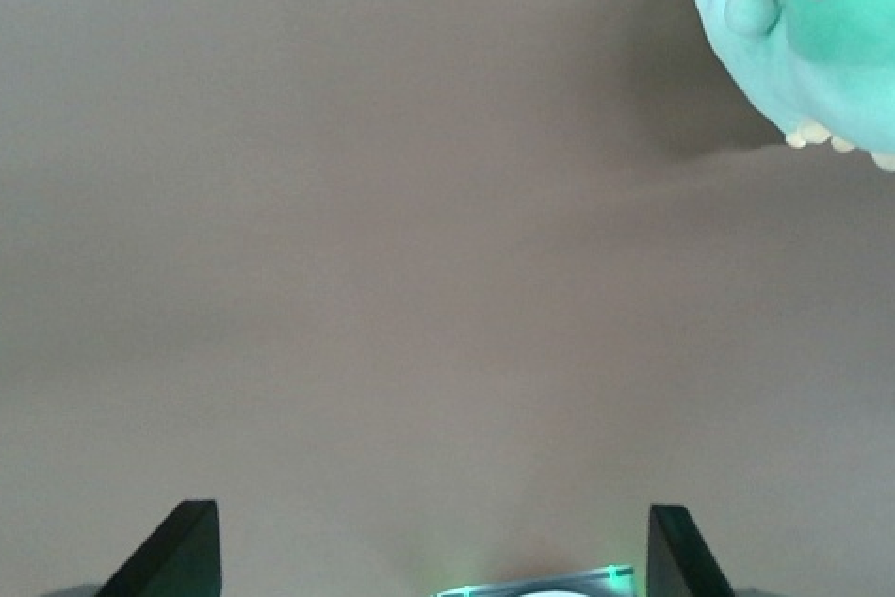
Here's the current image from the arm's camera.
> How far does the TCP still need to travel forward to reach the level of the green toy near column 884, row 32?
15.3 cm
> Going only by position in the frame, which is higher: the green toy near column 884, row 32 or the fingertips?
The green toy near column 884, row 32
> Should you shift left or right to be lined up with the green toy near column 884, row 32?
Right
